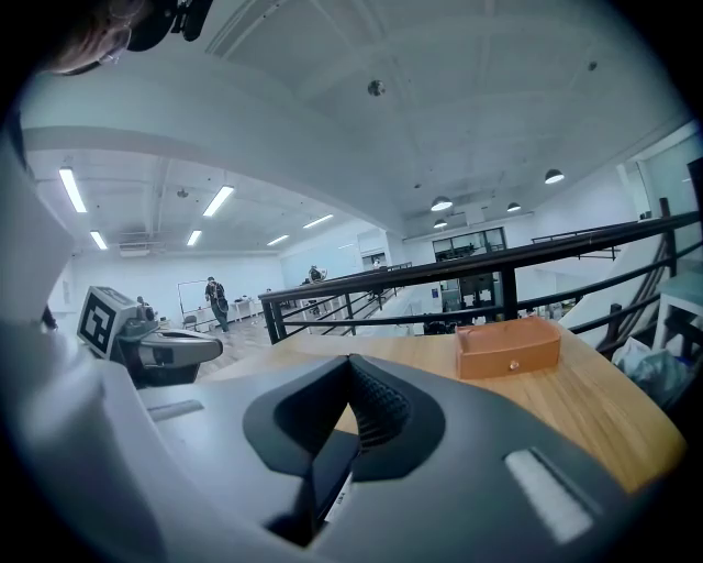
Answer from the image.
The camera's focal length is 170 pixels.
(1) What's the distance to pixel [487, 186] from the camera position?
Solution: Looks like 12.9 ft.
(2) Say the depth of pixel [272, 135].
Solution: It's about 4.4 ft away.
(3) Let me know the depth of pixel [272, 152].
Solution: 4.5 ft, roughly.
(4) Distance between pixel [263, 146] and pixel [376, 152] please
Solution: Straight line: 7.8 ft.
